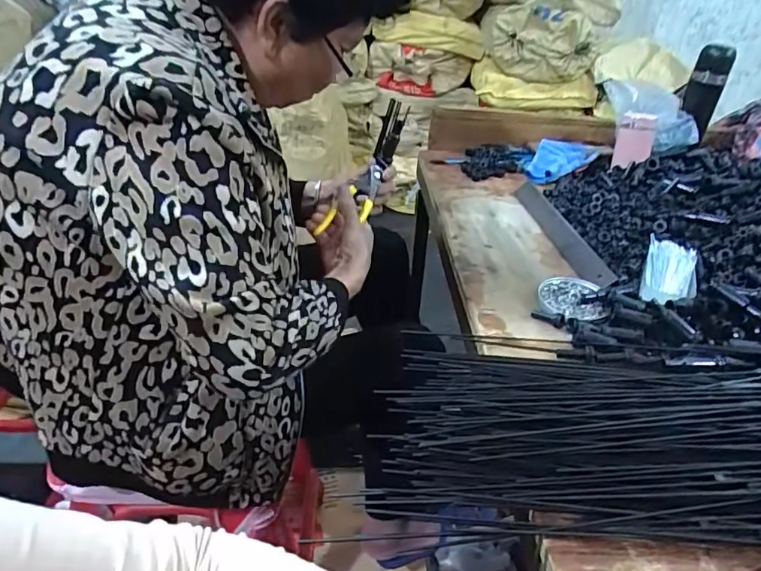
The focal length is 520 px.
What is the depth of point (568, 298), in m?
0.638
